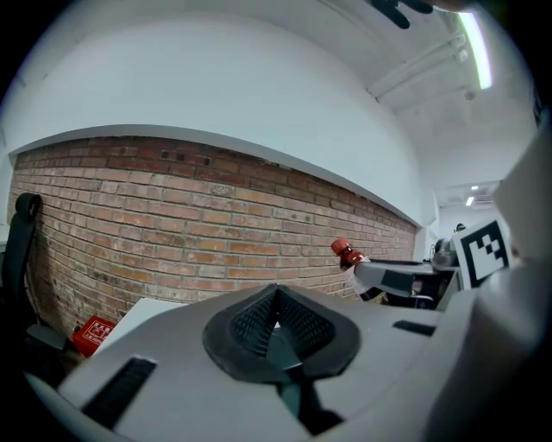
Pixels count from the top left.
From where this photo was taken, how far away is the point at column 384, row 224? 42.0 in.
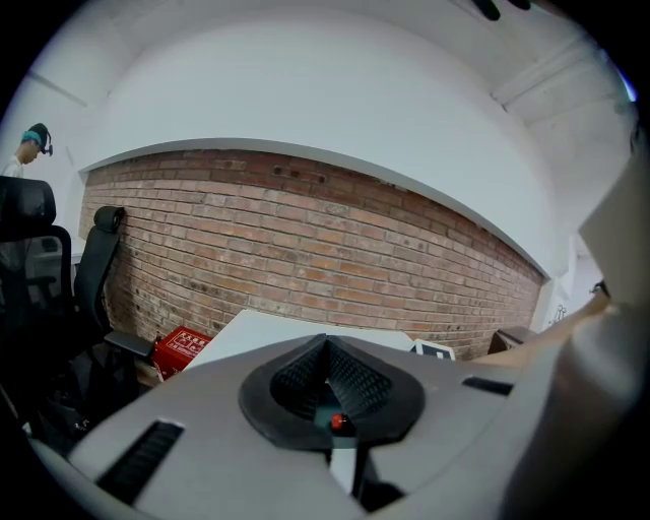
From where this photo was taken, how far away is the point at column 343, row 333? 24.7 in.
